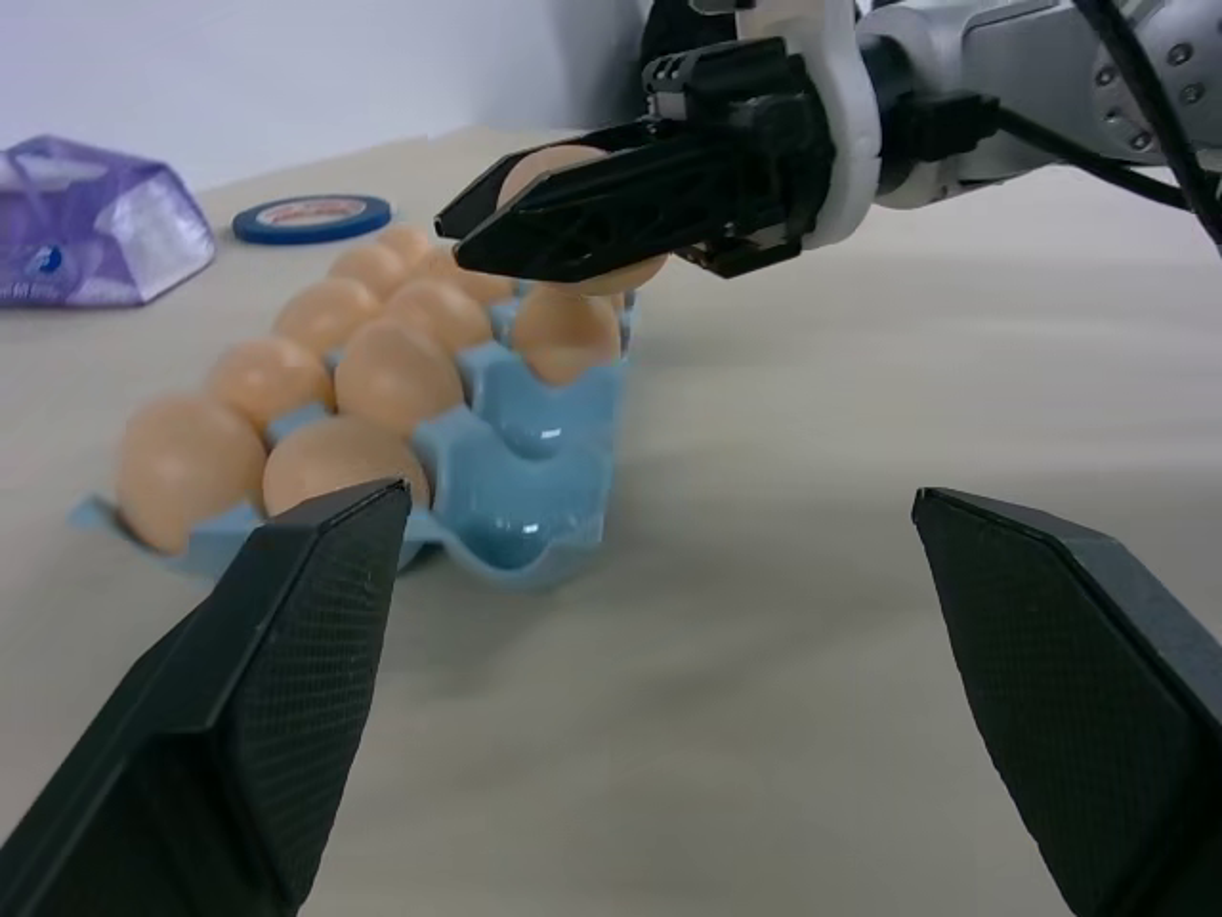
A gripper closing on the egg at [193, 459] needs an opening of about 39 mm.
The image puts the egg at [193, 459] at a depth of 197 mm.
